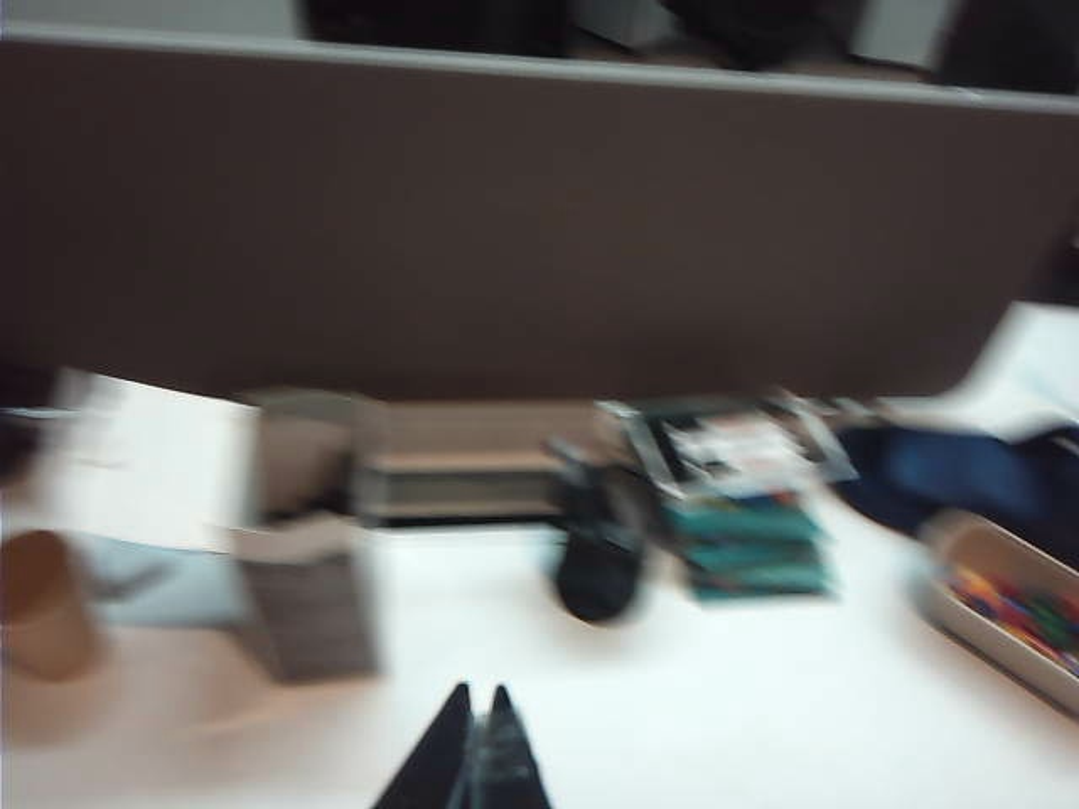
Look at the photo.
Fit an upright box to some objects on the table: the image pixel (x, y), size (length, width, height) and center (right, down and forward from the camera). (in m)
- green packet: [740, 551]; [0.123, 0.020, 0.027]; [0.184, 0.136, 0.670] m

